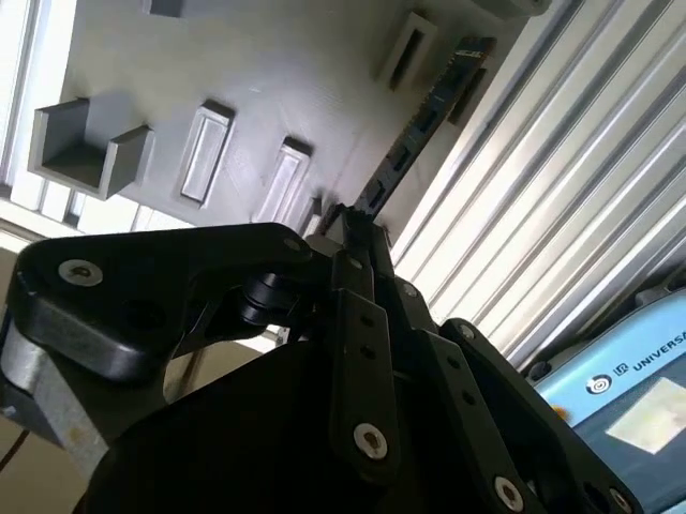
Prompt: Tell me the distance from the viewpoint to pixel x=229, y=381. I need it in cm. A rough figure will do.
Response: It's 7 centimeters away.

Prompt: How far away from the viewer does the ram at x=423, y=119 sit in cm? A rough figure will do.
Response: That's 16 centimeters.

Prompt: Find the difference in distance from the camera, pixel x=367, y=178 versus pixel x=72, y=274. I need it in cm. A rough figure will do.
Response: Around 18 centimeters deeper.

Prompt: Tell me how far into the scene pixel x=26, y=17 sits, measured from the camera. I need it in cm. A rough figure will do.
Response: 21 centimeters from the camera.

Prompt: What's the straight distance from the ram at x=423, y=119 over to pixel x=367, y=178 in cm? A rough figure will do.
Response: It comes to 9 centimeters.

